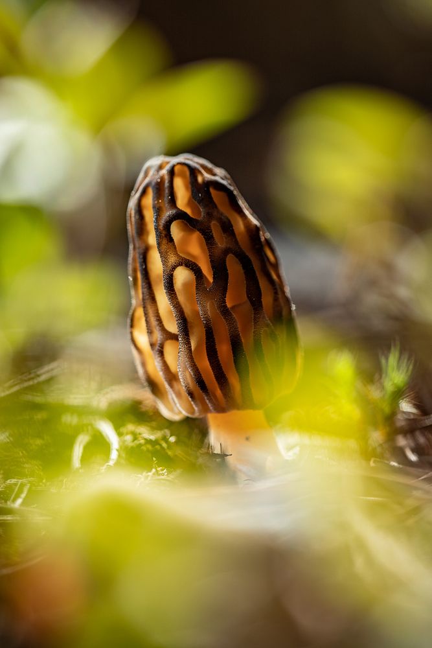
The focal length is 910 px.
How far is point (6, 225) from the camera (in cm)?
29.0
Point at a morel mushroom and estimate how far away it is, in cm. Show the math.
Pixel: (208, 304)
Edge pixels: (171, 159), (247, 465)
Size in pixels = √((247 − 171)² + (465 − 159)²) = 315 px
True size ≈ 7.0 cm
Distance = focal length × true size ÷ size in pixels = 910 × 7.0 ÷ 315 = 20.2 cm
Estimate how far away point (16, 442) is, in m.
0.201
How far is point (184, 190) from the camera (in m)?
0.201
